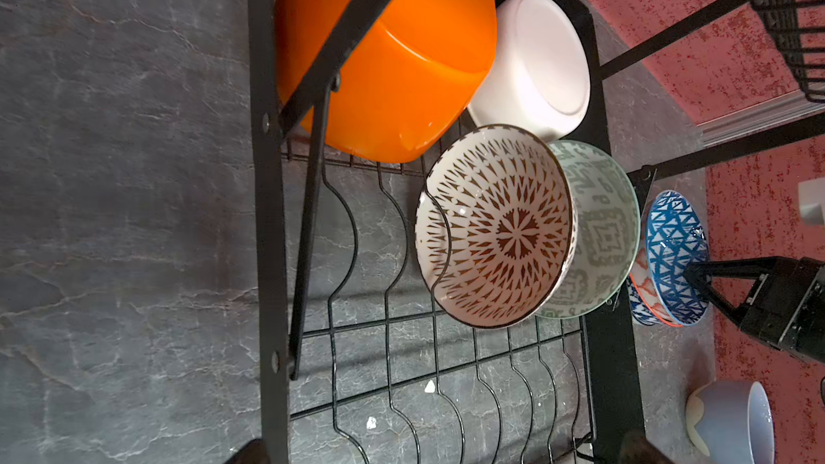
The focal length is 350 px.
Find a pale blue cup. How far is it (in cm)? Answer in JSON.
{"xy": [734, 432], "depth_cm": 44.7}
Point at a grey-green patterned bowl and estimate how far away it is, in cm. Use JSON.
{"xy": [605, 225], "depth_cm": 26.5}
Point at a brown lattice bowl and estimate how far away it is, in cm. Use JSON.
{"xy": [495, 225], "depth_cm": 25.9}
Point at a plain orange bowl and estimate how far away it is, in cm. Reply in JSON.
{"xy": [398, 51], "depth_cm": 15.0}
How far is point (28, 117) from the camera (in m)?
0.150
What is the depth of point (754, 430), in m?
0.504
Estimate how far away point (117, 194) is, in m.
0.165
